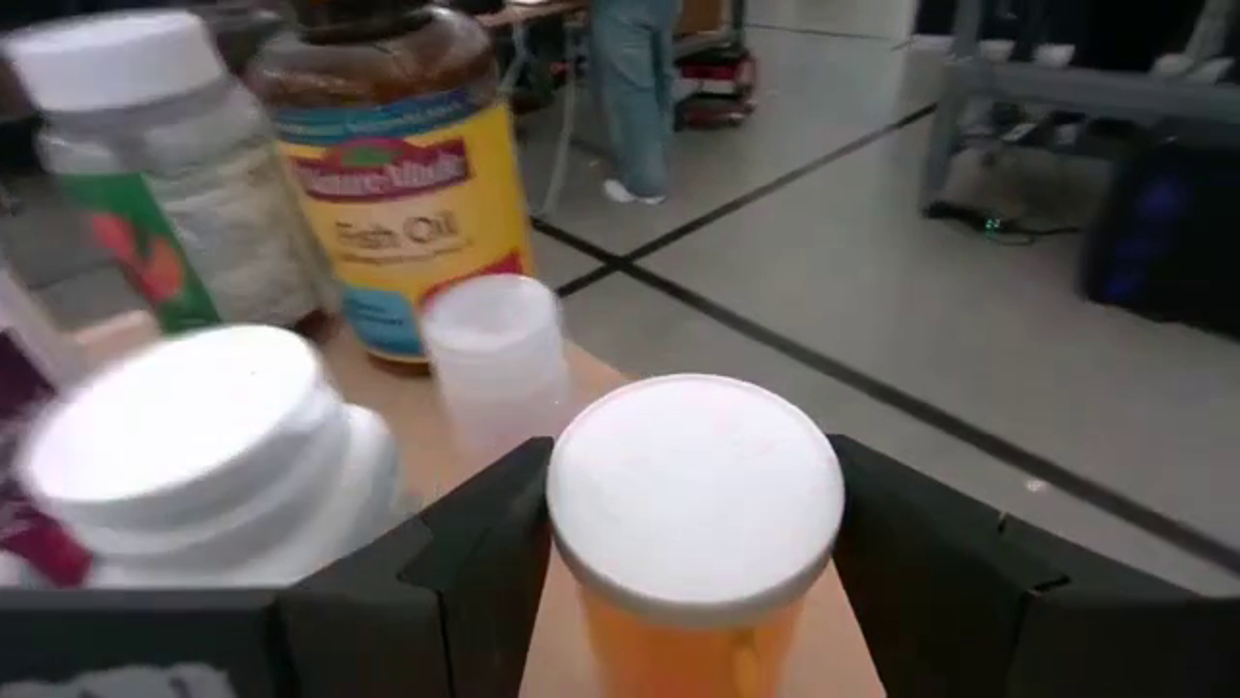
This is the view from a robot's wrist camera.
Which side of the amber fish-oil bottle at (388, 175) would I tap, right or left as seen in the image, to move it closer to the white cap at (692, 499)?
Left.
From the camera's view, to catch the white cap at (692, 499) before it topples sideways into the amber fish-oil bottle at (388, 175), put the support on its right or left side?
Left.
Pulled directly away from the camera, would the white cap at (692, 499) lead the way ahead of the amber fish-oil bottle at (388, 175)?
No.
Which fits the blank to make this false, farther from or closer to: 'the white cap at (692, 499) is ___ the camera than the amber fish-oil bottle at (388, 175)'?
Farther from.
